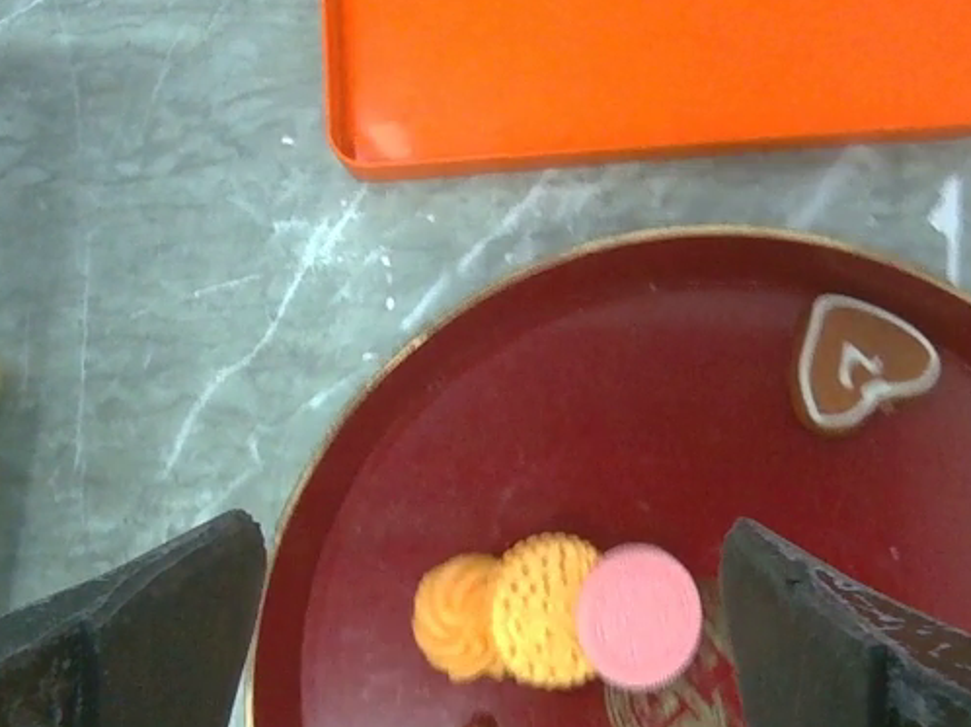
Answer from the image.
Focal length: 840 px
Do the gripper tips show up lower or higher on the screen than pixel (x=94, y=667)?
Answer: Higher.
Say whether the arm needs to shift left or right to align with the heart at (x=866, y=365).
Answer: Right.
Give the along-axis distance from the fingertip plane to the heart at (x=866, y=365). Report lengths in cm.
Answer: Approx. 11.4 cm.
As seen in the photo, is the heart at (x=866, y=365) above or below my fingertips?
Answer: Above.
